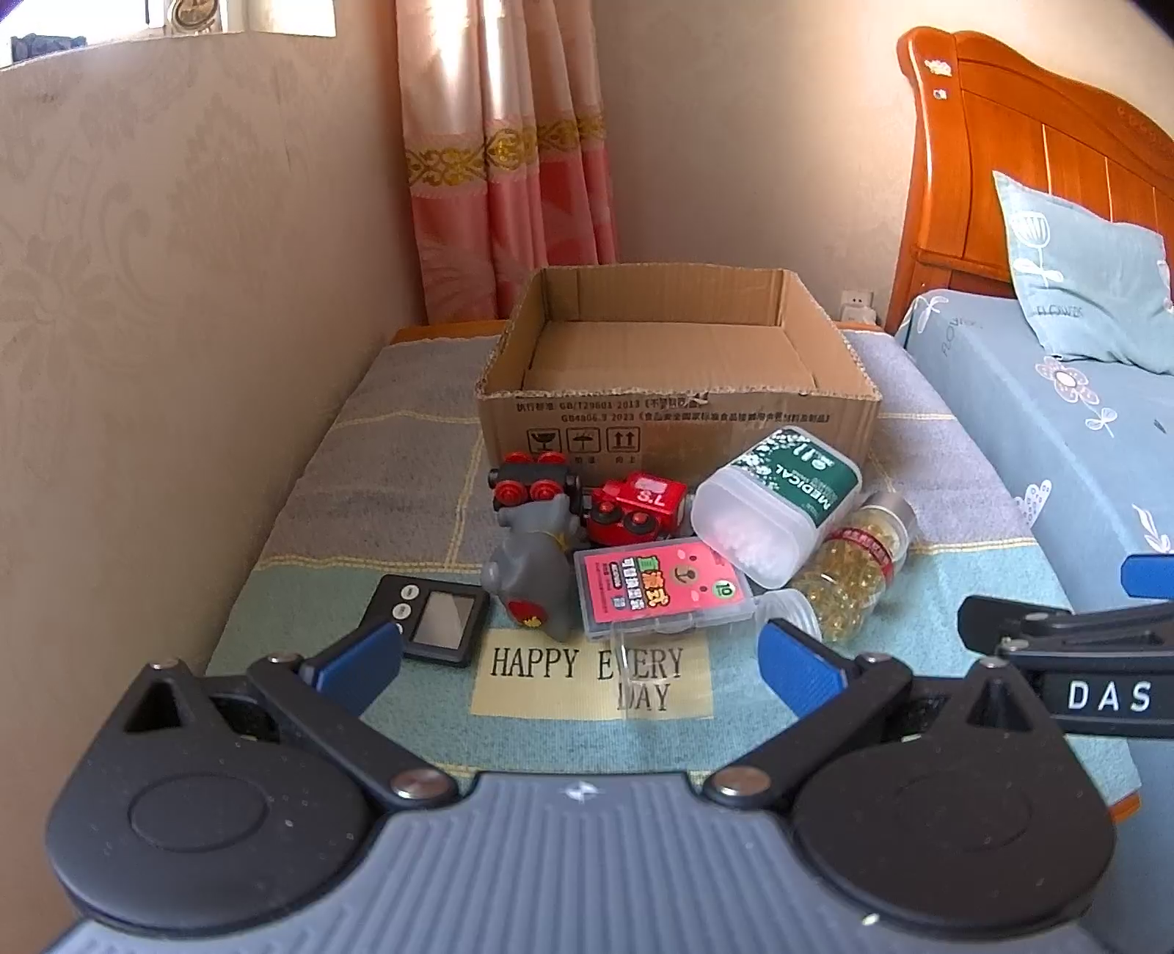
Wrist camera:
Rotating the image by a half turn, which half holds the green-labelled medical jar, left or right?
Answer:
left
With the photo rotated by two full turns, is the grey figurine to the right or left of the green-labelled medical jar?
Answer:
left
